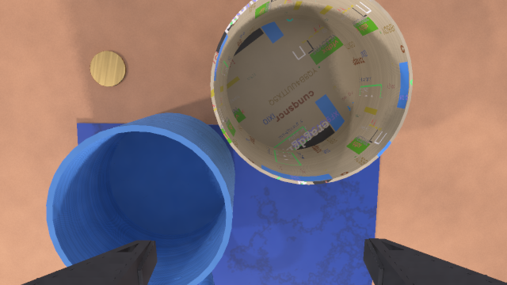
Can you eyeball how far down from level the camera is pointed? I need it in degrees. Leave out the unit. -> 81
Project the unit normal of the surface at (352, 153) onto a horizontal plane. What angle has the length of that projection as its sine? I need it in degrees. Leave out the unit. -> 88
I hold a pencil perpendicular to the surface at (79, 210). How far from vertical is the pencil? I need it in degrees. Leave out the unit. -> 90
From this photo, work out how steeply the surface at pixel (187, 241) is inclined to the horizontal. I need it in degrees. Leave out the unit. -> 90
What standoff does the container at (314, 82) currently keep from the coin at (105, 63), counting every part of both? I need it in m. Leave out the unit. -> 0.067
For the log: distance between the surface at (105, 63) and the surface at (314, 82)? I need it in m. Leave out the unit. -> 0.142
